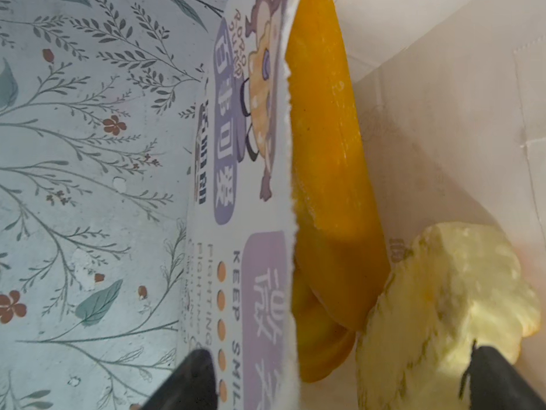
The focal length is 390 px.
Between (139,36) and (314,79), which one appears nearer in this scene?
(314,79)

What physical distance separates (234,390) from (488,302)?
9.3 cm

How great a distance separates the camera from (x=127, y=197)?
32.2cm

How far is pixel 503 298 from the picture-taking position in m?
0.14

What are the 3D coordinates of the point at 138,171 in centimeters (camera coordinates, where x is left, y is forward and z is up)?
(9.9, 32.5, 2.7)

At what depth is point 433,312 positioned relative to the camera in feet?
0.52

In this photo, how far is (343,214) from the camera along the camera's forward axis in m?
0.19

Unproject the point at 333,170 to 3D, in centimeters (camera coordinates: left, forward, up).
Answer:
(-2.9, 18.5, 1.6)

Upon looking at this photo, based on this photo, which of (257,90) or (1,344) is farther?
(1,344)

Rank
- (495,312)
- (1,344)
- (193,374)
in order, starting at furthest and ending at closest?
(1,344) > (495,312) > (193,374)

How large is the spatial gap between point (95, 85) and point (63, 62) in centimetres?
2.6

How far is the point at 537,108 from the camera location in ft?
0.45

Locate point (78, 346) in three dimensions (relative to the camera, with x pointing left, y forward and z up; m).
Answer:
(0.125, 0.309, -0.085)

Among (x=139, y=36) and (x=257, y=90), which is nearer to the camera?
(x=257, y=90)

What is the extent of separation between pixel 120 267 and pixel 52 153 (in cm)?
8.9

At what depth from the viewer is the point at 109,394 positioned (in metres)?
0.31

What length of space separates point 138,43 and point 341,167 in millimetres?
226

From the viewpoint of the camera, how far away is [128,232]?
1.052 feet

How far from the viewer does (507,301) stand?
141 millimetres

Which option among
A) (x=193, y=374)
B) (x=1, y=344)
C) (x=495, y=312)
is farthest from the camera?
(x=1, y=344)

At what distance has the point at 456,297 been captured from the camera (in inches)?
5.74

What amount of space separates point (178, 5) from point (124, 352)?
25.6 cm
